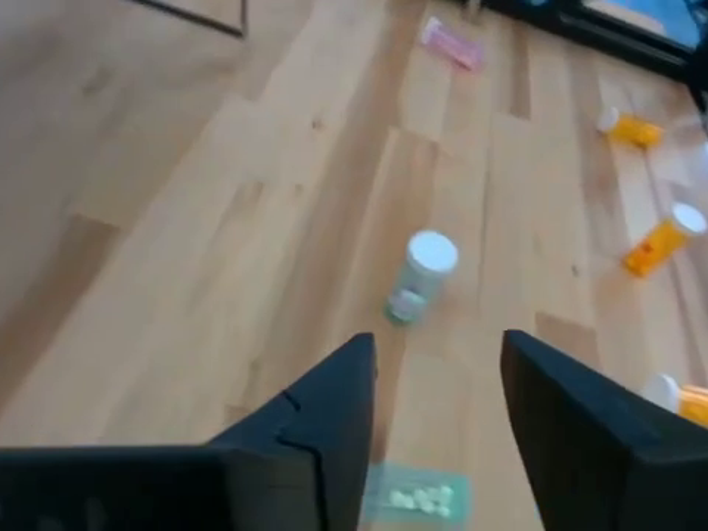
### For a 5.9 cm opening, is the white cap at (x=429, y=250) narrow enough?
Yes.

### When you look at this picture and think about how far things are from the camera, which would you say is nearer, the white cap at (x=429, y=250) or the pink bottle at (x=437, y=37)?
the white cap

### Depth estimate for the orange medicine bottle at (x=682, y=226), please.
The orange medicine bottle at (x=682, y=226) sits about 0.34 m away.

